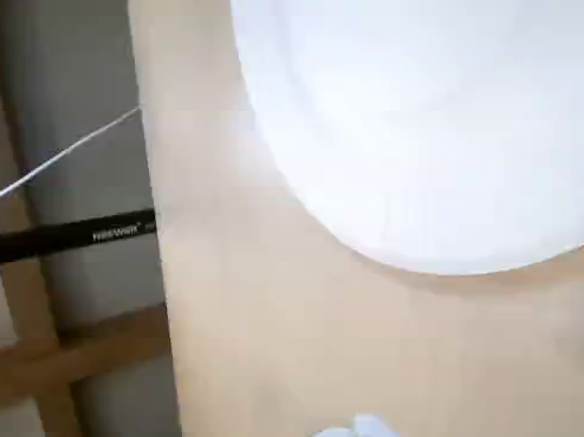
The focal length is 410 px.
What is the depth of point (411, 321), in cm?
14.7
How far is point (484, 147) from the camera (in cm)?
11.1
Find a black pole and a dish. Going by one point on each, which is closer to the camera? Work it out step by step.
Black pole: pixel (39, 240), depth: about 39.0 cm
Dish: pixel (440, 96), depth: about 12.0 cm
Depths: 12.0 < 39.0
Closer: dish
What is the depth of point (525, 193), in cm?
10.3
